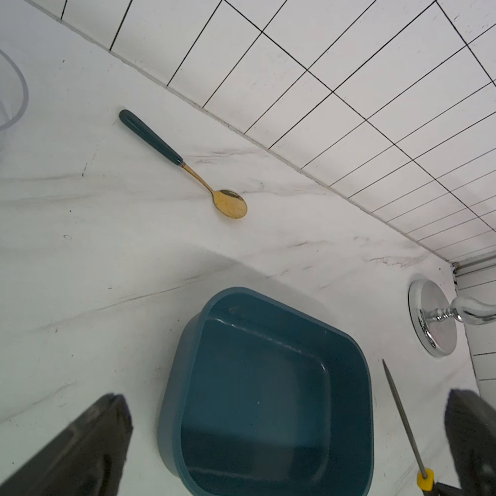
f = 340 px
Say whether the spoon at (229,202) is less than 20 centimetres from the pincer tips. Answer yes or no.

no

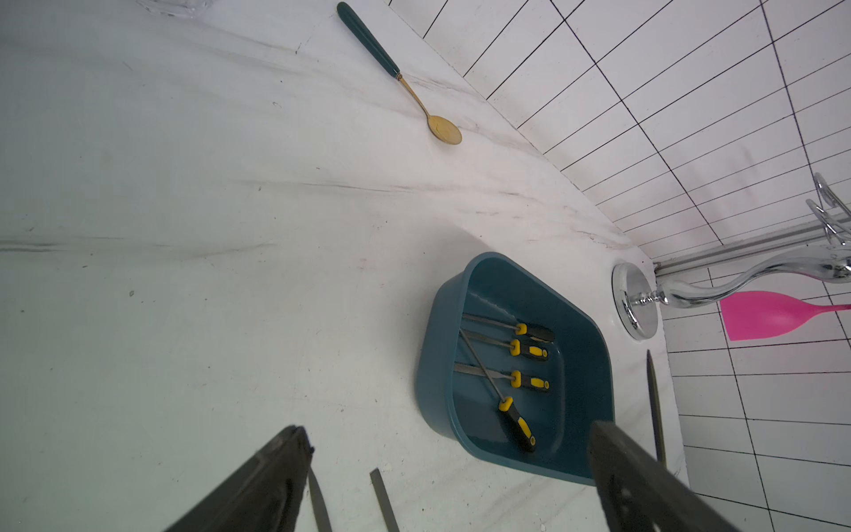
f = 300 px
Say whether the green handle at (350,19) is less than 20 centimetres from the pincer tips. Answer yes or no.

no

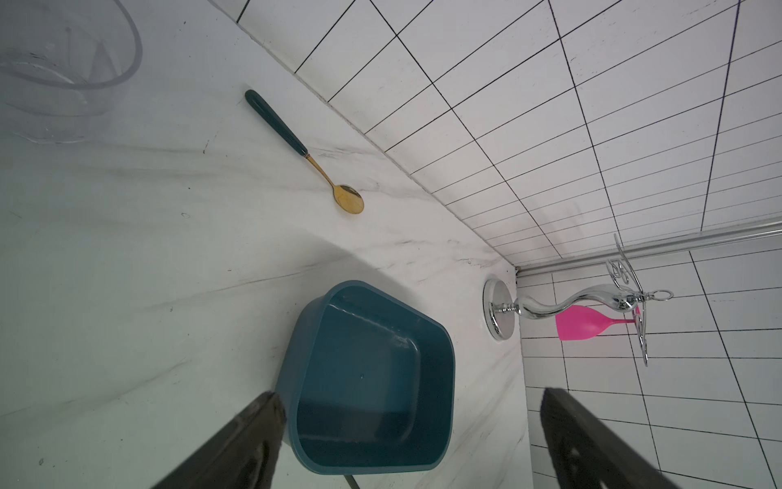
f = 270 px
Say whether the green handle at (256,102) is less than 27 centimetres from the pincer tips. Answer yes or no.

no

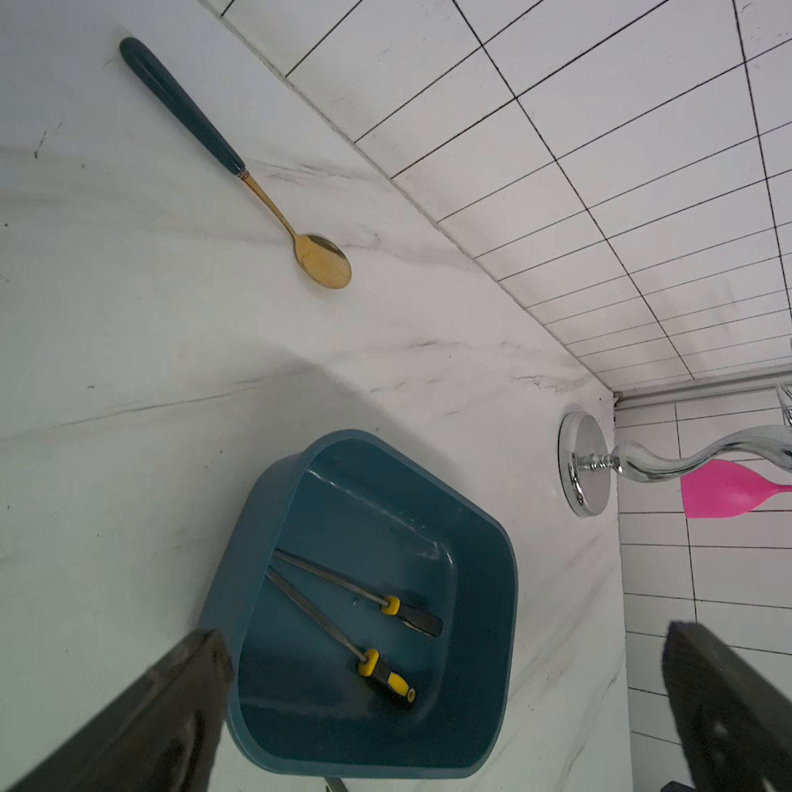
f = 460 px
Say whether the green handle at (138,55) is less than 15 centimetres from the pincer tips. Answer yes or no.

no

